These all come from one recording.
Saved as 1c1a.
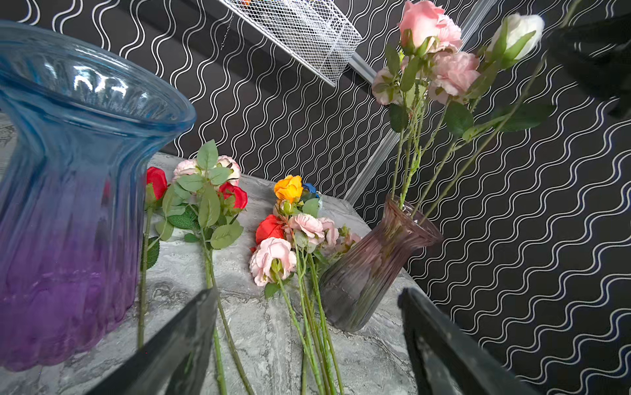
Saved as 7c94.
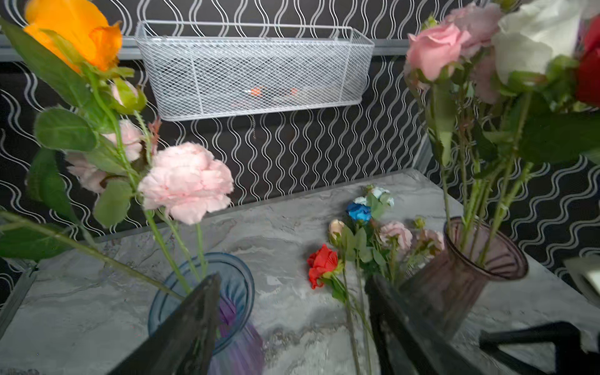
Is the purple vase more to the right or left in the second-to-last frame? Left
